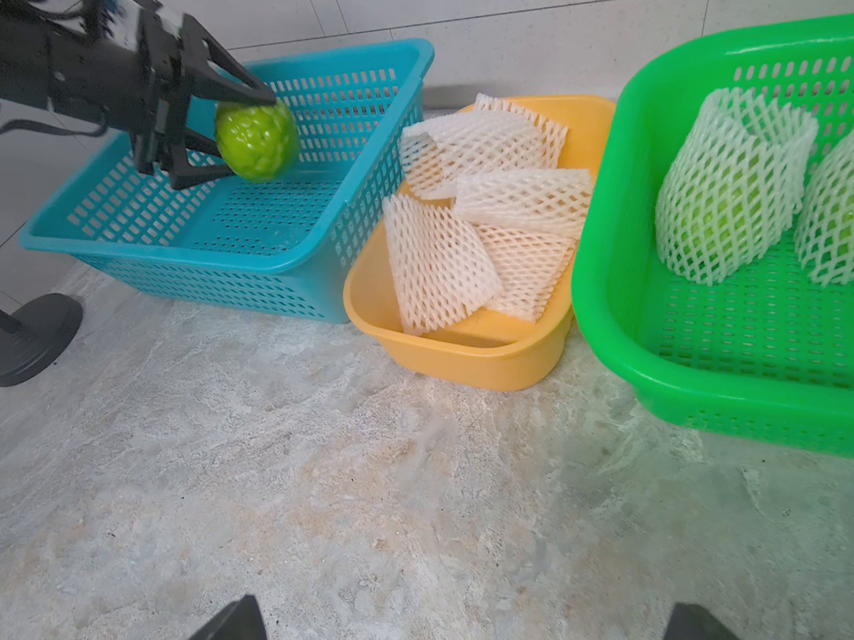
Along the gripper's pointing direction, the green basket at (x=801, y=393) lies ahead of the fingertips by 9 cm.
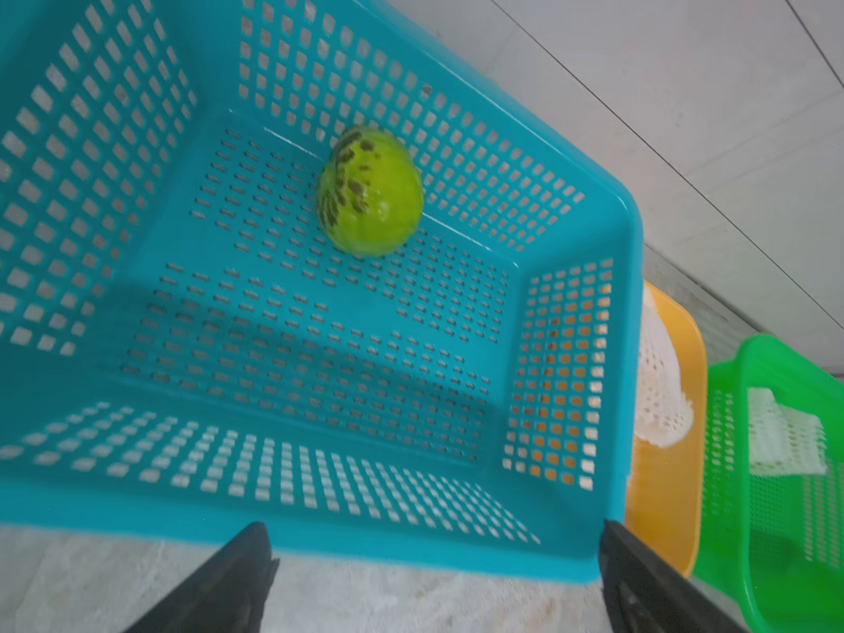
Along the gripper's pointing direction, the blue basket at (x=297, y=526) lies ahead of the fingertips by 3 cm.
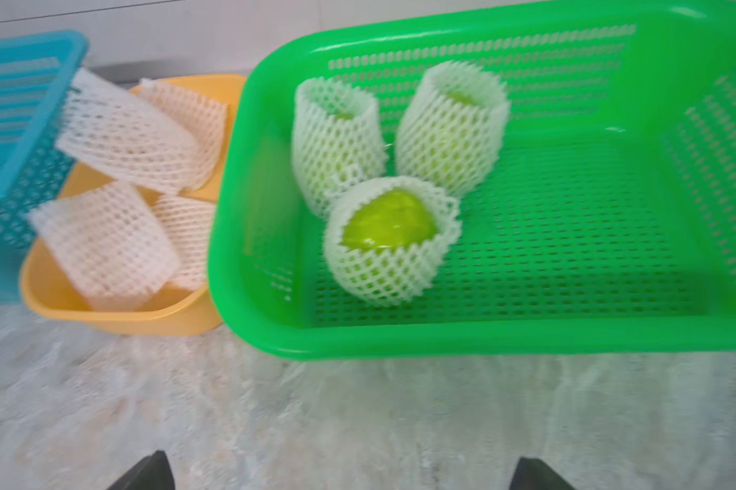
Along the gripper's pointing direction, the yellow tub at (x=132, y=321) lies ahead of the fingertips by 14 cm.
